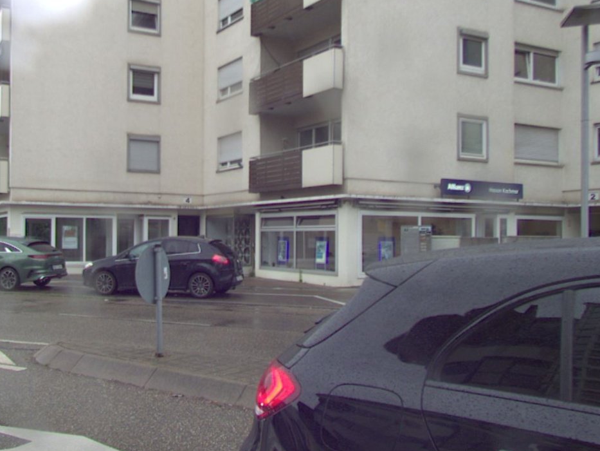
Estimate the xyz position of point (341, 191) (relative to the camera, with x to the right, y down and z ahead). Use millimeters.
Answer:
(1157, -974, 19618)

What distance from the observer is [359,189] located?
1967 centimetres

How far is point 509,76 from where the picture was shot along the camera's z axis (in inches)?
931

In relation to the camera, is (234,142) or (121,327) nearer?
(121,327)

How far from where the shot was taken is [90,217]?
77.8 feet

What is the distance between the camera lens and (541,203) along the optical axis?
23980 millimetres

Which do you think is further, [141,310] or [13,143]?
[13,143]

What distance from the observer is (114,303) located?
1451 centimetres

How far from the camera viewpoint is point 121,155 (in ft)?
80.5

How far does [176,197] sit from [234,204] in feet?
9.50

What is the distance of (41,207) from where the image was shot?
22509 mm

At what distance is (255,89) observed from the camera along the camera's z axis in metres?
23.0

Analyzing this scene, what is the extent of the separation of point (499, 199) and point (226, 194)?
966 centimetres

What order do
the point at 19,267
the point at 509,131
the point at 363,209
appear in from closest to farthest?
the point at 19,267 < the point at 363,209 < the point at 509,131

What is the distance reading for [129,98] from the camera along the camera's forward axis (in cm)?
2476

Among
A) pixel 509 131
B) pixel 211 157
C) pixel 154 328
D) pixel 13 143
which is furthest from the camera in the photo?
pixel 211 157

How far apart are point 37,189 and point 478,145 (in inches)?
610

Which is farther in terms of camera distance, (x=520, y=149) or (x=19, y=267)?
(x=520, y=149)

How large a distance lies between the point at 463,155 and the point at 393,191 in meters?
3.26

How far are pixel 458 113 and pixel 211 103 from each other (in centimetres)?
966

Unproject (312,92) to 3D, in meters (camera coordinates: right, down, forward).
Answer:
(0.35, -3.95, 20.07)

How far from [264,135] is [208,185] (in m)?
4.17

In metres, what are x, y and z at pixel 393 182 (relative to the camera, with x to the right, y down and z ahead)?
(2.77, -1.27, 20.53)
